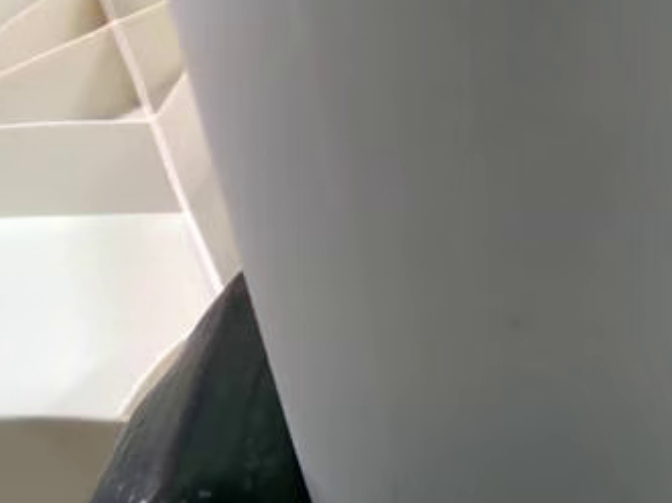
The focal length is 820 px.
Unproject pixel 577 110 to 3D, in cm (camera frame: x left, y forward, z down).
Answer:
(-1.5, 4.9, -0.9)

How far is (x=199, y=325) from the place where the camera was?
2.83 inches

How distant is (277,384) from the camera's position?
63 mm

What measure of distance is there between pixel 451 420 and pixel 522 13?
0.03 metres

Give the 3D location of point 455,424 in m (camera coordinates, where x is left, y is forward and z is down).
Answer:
(-0.008, 0.054, 0.011)

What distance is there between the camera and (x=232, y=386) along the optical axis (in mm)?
64

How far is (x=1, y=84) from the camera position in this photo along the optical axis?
304 mm

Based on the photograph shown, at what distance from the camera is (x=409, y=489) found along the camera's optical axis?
0.06 metres

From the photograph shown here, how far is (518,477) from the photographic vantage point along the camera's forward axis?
0.180 feet

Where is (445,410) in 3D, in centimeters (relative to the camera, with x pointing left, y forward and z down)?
(-0.7, 5.4, 1.0)

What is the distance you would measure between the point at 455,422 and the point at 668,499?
0.02 metres

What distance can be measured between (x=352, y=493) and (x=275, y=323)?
0.53 inches

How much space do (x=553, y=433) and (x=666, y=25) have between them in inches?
1.05

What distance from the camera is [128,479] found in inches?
2.40

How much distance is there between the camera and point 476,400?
5.4 cm

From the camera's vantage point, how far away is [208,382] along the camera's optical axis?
6.5 centimetres
